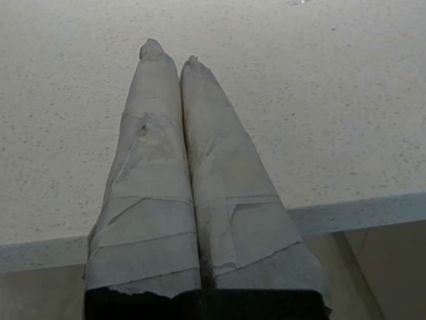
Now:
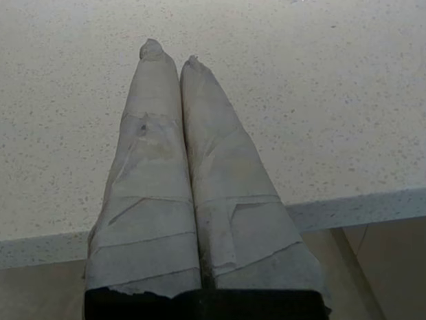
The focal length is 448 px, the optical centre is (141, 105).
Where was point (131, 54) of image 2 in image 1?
[131, 57]
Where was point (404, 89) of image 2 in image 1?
[405, 92]
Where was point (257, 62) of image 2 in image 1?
[257, 65]
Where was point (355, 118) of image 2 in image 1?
[356, 122]
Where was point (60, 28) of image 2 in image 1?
[60, 31]
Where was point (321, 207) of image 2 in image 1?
[322, 211]
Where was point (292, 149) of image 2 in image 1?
[293, 153]
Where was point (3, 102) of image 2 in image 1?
[3, 105]
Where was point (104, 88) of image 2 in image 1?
[104, 91]
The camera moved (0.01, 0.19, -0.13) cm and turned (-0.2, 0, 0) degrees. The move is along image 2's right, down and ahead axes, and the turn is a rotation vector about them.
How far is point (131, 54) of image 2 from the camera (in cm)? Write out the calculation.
Match in image 1: (131, 57)
Lens distortion: small
With the camera's turn undone = (131, 57) rotated by (0.2, 0, 0) degrees = (131, 55)
Disparity in y = 55 − 54 = 1 px, too small to triangulate
Estimated depth ≈ 50.6 cm
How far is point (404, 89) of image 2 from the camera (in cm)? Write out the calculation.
Match in image 1: (405, 92)
Lens distortion: small
With the camera's turn undone = (405, 92) rotated by (0.2, 0, 0) degrees = (405, 90)
Disparity in x = 405 − 404 = 1 px, too small to triangulate
Estimated depth ≈ 42.0 cm
